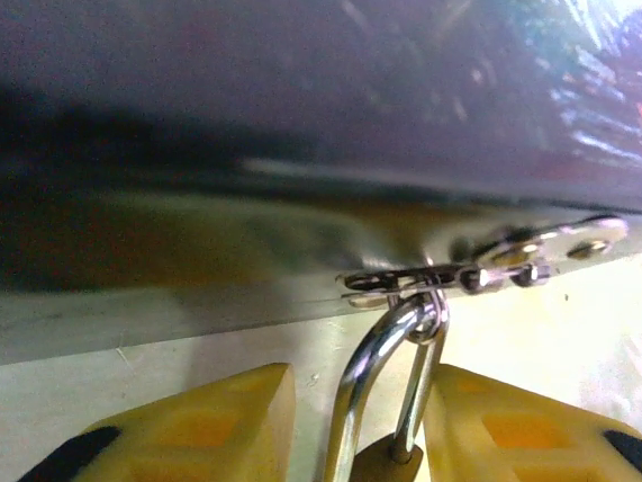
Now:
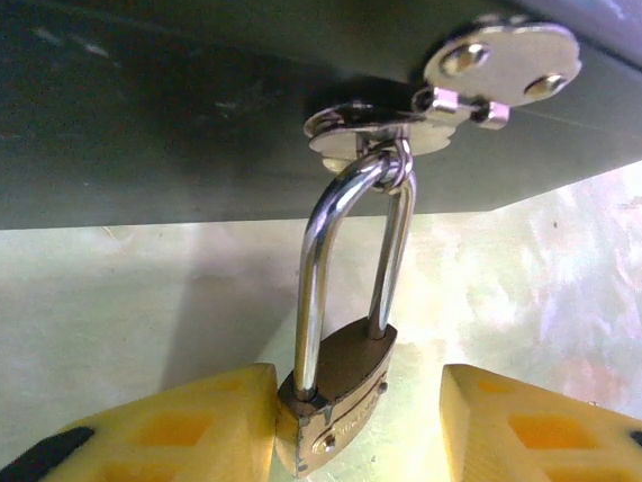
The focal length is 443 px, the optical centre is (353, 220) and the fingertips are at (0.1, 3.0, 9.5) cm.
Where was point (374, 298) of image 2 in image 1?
[401, 423]
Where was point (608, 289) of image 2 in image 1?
[624, 362]
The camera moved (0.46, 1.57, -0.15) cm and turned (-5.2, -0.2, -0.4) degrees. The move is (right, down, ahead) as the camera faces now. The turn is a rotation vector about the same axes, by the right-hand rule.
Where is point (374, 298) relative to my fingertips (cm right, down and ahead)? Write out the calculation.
Same point in image 1: (401, 423)
Lens distortion: small
With the camera's turn undone = (401, 423) rotated by (5.2, 0.2, 0.4) degrees = (400, 377)
Disparity in y = 377 - 298 = 79 px
Pixels from centre = 377 - 220 = 157 px
Depth = (focal length × move down - pixels from centre × move ahead) / disparity = (443 × 1.57 - 157 × (-0.15)) / 79 = (695.51 - (-23.55)) / 79 = 719.06 / 79 = 9.1 cm
Right of the camera = (x - centre x) × depth / focal length = (374 - 353) × 9.1 / 443 = 0.4 cm
Down from the camera = (y - centre y) × depth / focal length = (298 - 220) × 9.1 / 443 = 1.6 cm
From the fingertips = (right, down, depth) - fingertips = (0.4, 1.6, 9.1) - (0.1, 3.0, 9.5) = (0.3, -1.4, -0.4) cm
Between the fingers? maybe
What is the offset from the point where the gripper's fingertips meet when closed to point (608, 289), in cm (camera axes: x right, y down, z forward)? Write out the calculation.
Same point in image 1: (624, 362)
Lens distortion: small
With the camera's turn undone = (624, 362) rotated by (5.2, 0.2, 0.4) degrees = (619, 321)
Disparity in y = 321 - 289 = 32 px
Pixels from centre = 321 - 220 = 101 px
Depth = (focal length × move down - pixels from centre × move ahead) / disparity = (443 × 1.57 - 101 × (-0.15)) / 32 = (695.51 - (-15.15)) / 32 = 710.66 / 32 = 22.2 cm
Right of the camera ≈ 13.0 cm
Down from the camera ≈ 3.5 cm
From the fingertips = (right, down, depth) - fingertips = (13.0, 3.5, 22.2) - (0.1, 3.0, 9.5) = (12.9, 0.5, 12.7) cm
Between the fingers? no
